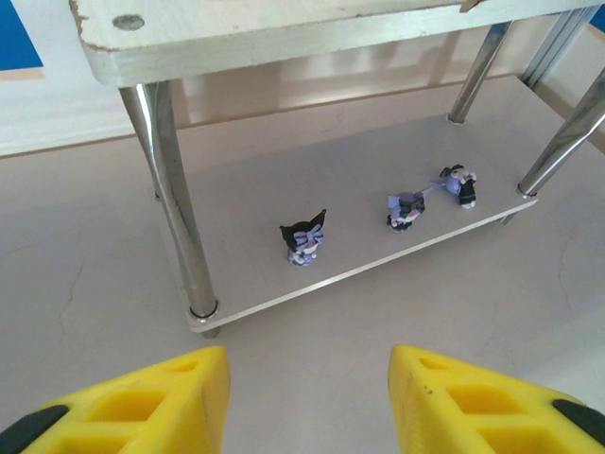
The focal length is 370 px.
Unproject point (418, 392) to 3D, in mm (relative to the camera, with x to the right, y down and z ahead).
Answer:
(22, 32, 71)

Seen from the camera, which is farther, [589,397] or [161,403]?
[589,397]

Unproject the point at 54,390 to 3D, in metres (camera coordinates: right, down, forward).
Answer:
(-0.254, 0.167, 0.375)

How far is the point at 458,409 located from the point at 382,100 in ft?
2.373

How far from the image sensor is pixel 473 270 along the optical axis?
0.513m

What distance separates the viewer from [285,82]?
2.074 ft

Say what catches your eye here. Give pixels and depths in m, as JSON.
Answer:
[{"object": "silver leg", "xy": [175, 199], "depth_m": 0.222}, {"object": "pale grey tabletop", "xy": [95, 285], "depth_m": 0.444}]

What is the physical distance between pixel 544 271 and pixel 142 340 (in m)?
0.540

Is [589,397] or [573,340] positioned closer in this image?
[589,397]

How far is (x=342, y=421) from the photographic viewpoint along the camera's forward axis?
0.387 meters

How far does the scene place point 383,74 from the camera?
0.700 meters

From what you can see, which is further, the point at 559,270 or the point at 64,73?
the point at 559,270

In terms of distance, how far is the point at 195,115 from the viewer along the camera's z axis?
0.616 metres

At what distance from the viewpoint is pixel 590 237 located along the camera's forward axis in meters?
0.570

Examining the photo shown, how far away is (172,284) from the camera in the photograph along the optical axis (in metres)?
0.456

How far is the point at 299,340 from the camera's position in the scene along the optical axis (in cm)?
43.2

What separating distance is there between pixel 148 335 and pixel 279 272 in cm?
16.5

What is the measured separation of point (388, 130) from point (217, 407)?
54.0cm
